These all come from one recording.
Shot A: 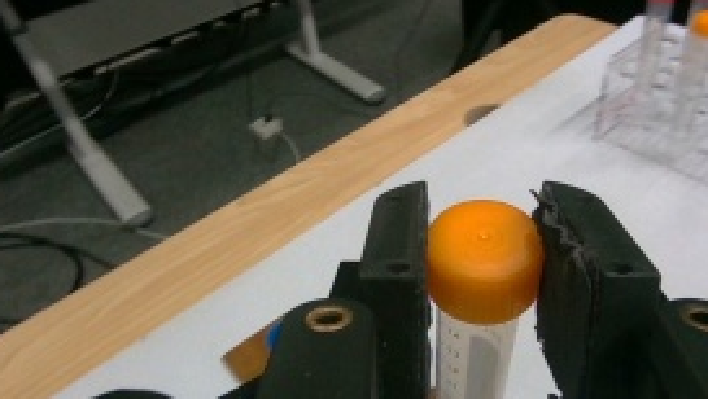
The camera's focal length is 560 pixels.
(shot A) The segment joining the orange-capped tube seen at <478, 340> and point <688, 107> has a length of 372 mm.
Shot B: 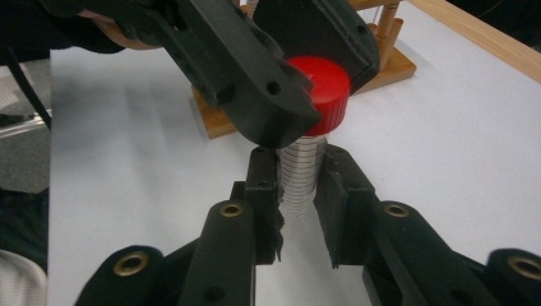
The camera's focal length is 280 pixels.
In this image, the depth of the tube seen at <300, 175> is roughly 92 mm.
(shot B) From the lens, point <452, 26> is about 420 mm away.
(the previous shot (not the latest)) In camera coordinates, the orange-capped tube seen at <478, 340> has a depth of 96 mm.
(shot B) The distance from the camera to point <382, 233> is 63 mm.
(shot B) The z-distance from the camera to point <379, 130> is 270 mm.
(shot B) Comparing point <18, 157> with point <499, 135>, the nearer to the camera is point <499, 135>.
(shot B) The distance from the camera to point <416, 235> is 60 mm.
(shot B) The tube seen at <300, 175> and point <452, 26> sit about 470 mm from each other.
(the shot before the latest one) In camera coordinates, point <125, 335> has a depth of 401 mm.
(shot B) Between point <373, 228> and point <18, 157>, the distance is 1336 mm.
